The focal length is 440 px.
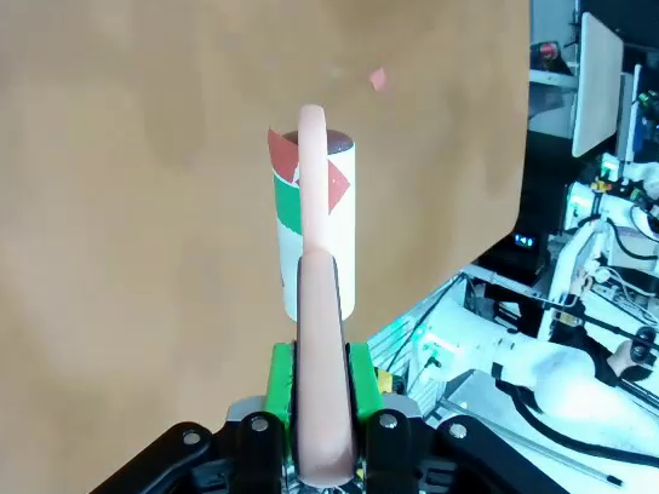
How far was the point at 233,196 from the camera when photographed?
39.1 centimetres

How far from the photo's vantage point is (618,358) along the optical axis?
1983 millimetres

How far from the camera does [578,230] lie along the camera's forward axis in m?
1.794

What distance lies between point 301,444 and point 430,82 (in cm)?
55.0

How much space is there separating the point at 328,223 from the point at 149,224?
0.223 metres

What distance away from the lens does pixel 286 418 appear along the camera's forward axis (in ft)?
0.376

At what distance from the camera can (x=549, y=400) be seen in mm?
746

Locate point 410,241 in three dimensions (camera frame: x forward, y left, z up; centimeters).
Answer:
(63.5, -11.8, 0.8)

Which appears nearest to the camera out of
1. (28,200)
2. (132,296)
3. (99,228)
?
(28,200)

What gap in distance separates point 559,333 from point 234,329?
2.106m

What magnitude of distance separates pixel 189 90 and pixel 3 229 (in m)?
0.181

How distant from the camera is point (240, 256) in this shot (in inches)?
16.46

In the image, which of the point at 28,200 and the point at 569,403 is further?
the point at 569,403

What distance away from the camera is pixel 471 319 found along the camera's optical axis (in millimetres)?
937

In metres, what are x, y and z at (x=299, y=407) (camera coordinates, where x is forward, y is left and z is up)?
(0.120, 0.008, -0.046)

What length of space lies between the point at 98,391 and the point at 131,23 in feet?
1.007

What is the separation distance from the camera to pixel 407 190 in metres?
0.593

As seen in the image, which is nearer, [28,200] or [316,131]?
[316,131]

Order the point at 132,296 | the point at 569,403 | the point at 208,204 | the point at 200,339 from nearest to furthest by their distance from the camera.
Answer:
1. the point at 132,296
2. the point at 208,204
3. the point at 200,339
4. the point at 569,403

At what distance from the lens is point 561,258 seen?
5.925 ft

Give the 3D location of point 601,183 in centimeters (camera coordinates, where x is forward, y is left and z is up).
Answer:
(199.4, -143.3, 33.7)

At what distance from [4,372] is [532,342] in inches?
36.29
